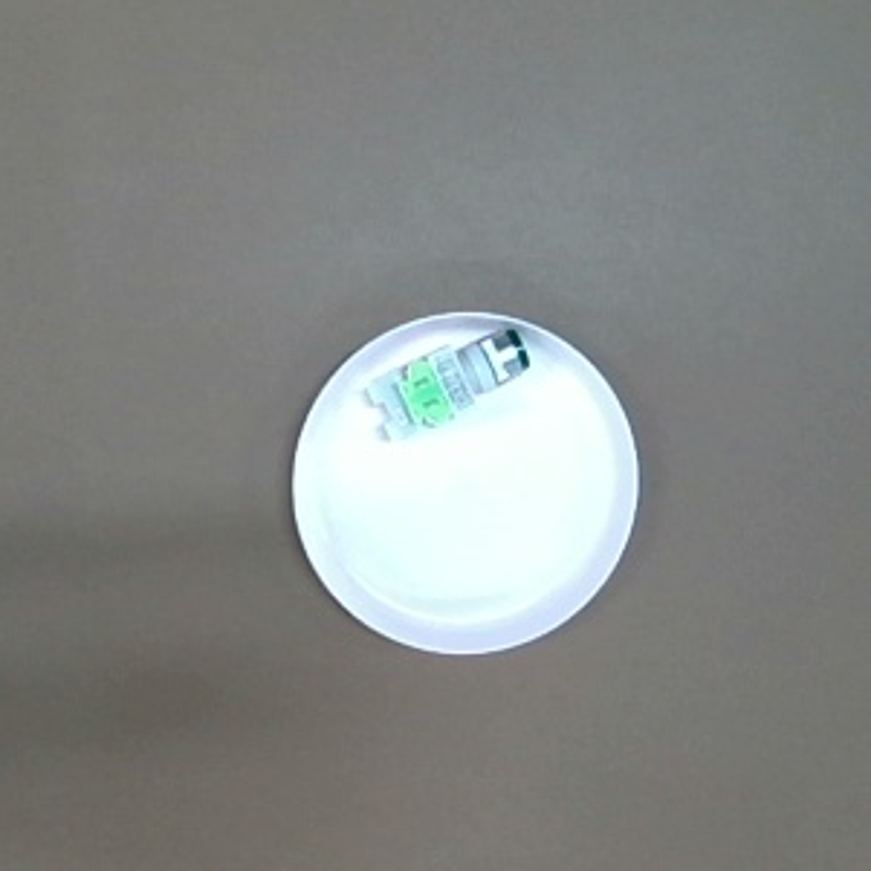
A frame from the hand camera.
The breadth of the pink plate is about 18.4 cm.
